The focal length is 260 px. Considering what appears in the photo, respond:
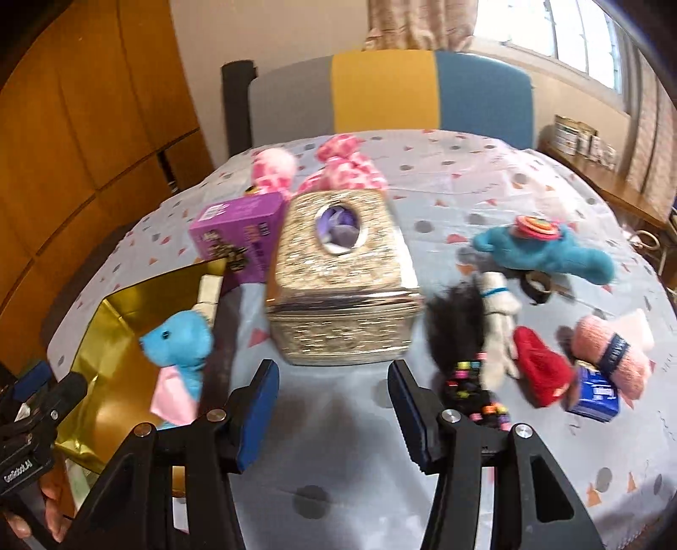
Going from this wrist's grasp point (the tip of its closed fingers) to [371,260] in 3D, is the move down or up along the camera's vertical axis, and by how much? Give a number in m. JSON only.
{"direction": "up", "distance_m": 0.063}

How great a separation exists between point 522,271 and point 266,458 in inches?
15.39

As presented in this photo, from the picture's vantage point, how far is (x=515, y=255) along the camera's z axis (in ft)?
0.830

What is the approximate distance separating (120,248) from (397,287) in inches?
30.53

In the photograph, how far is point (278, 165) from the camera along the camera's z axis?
0.348 meters

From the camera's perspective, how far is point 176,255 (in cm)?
44.1

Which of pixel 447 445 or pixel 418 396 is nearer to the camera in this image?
pixel 447 445

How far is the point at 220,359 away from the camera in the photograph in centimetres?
23.5

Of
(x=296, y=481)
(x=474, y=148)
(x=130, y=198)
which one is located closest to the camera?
(x=296, y=481)

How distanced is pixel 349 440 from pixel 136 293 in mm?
375

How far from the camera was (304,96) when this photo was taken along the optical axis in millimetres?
774

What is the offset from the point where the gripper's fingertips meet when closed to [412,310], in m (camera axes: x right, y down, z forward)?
(0.057, -0.025, 0.055)

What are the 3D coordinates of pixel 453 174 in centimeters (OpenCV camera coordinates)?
(26.9, -26.8, 48.8)

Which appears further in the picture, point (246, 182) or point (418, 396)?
point (246, 182)

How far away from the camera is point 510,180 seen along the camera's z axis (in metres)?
0.414

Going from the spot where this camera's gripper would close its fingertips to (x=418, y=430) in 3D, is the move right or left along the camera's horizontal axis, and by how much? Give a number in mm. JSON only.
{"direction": "right", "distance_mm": 26}

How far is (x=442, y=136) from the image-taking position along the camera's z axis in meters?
0.628

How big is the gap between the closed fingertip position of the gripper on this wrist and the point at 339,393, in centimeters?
11.4

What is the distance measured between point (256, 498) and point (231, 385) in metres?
0.121

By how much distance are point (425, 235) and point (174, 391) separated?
378 millimetres

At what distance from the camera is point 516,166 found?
16.70 inches

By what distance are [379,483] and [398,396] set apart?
0.132m

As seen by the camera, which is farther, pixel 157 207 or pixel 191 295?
pixel 157 207

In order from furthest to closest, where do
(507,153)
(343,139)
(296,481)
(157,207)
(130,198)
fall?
(157,207) → (130,198) → (507,153) → (343,139) → (296,481)

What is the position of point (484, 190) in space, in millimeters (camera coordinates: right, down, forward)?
(305, -211, 428)

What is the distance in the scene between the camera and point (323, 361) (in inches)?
9.31

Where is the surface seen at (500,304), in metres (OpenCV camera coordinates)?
(0.169, 0.009, 0.223)
